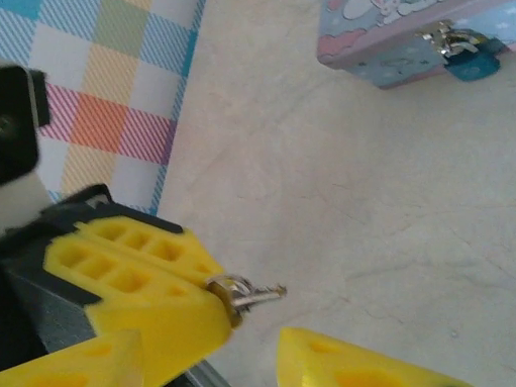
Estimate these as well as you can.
Which way, closer to the camera or farther from it, must the key near <249, 295> be carried to arrive at the teal-blue padlock near <473, 62>?

farther

If the teal-blue padlock near <473, 62> were picked up and set down at the key near <249, 295>, which way would it have moved across the image: left or right?

left

Do the gripper's fingertips sit within 13 in of the tin box near <409, 10>, measured in a straight line?

yes

The teal-blue padlock near <473, 62> doesn't move. Which direction in the frame, up or down, does the key near <249, 295> have to travel to reach it?

up

